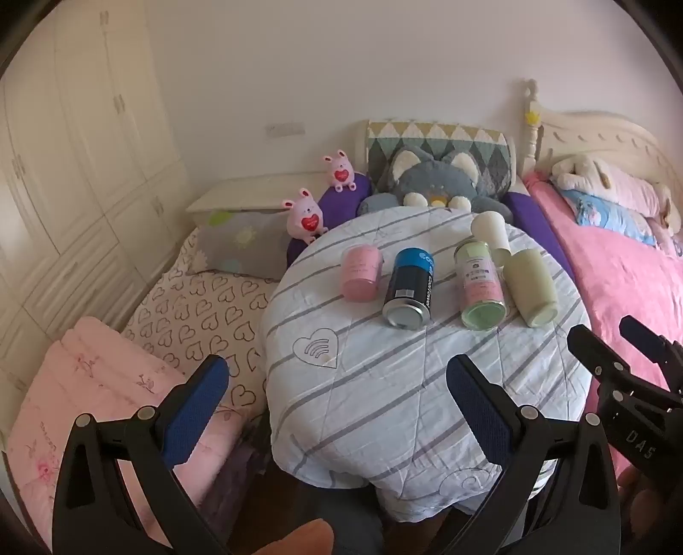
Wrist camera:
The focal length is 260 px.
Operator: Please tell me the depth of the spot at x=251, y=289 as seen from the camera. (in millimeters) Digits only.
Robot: 1102
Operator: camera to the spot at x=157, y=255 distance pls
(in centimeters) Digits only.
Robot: 161.0
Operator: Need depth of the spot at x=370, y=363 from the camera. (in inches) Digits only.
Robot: 12.8
